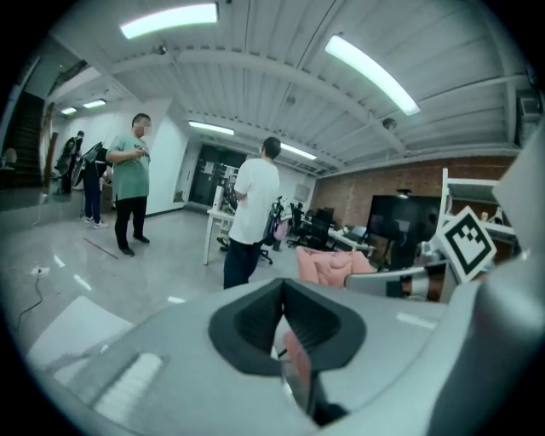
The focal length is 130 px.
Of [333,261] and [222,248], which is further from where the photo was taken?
[222,248]

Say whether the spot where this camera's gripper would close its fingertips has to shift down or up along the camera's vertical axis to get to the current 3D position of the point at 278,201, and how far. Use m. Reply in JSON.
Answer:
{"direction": "up", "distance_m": 0.291}

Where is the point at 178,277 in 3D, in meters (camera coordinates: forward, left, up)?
(1.163, 1.151, -0.692)

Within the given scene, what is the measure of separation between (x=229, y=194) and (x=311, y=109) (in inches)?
82.95

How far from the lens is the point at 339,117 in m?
1.892

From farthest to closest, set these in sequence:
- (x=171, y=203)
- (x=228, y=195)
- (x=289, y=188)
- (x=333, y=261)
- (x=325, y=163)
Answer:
(x=289, y=188) → (x=325, y=163) → (x=171, y=203) → (x=228, y=195) → (x=333, y=261)

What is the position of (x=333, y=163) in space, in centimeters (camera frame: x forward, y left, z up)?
(367.2, -167.5, 167.1)

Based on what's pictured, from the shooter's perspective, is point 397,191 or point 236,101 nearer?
point 397,191

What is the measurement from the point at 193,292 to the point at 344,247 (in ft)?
10.300

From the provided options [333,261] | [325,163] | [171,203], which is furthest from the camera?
[325,163]

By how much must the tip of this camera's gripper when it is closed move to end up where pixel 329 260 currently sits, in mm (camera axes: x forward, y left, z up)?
(580, -276, -197)

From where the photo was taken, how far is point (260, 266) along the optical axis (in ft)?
6.627

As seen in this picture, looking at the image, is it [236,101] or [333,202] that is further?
[333,202]

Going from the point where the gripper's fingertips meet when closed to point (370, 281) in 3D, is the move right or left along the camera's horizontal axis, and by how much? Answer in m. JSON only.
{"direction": "right", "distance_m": 0.106}

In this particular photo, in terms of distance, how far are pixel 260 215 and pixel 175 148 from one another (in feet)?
11.870

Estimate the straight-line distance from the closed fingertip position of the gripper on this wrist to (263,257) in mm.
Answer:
2416

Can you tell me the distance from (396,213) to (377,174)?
133.6 centimetres

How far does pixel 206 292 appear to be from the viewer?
1122mm

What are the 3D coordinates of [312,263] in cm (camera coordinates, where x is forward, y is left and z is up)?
(60.7, -16.1, -23.4)

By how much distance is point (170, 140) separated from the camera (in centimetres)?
234.3

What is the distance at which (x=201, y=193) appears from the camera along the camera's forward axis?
14.418 ft

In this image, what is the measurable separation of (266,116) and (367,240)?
11.126 feet

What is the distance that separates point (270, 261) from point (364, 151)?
336.6cm

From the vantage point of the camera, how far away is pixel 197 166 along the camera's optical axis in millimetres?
4212

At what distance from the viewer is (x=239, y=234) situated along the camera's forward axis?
94.7cm

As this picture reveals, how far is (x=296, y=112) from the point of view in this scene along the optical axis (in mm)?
2123

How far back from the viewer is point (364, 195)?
2.777 m
